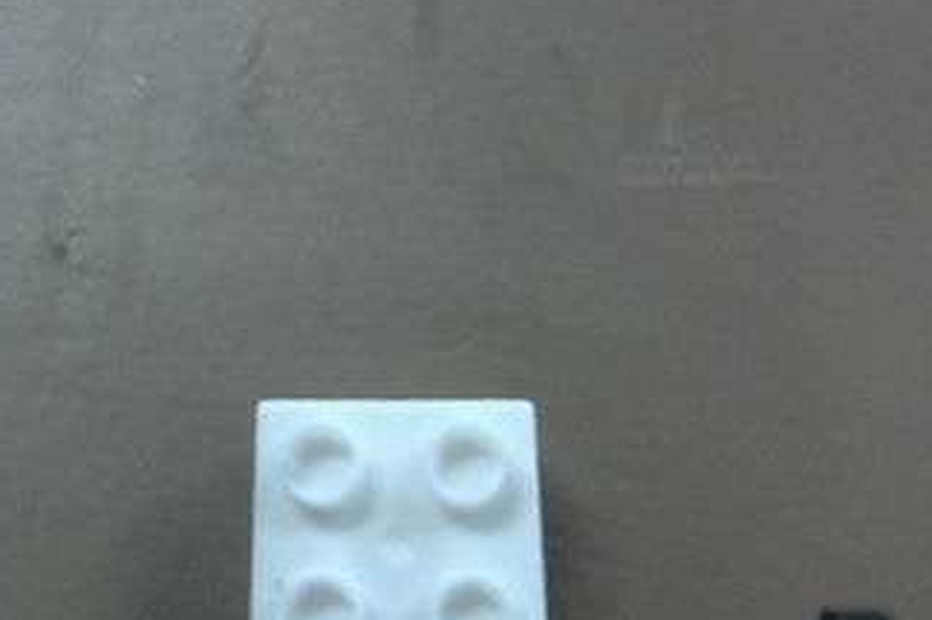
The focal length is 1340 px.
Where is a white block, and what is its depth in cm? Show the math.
Location: (399, 511)
Opposite edges: (255, 552), (541, 552)
Apparent span = 541 − 255 = 286 px
Actual span ≈ 3.1 cm
Distance = focal length × actual span ÷ apparent span = 1340 × 3.1 ÷ 286 = 14.5 cm
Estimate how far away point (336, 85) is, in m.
0.193
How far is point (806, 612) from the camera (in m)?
0.160
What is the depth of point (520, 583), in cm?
14.5
